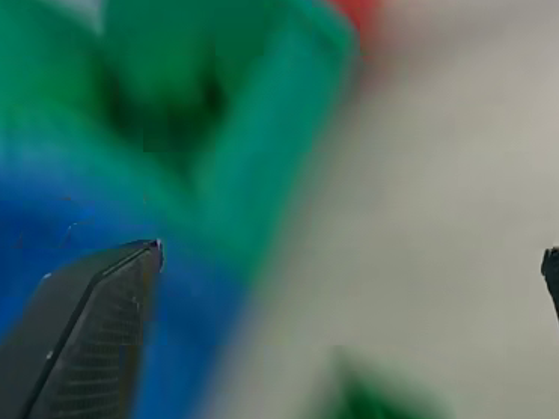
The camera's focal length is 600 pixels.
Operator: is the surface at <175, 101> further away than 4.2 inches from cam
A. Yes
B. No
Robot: A
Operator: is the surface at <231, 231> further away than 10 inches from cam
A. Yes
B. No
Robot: B
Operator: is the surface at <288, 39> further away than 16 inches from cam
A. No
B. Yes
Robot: A
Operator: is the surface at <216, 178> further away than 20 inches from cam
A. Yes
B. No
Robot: B
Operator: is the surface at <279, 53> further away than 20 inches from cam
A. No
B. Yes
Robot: A
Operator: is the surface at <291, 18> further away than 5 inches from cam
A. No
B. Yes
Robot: B
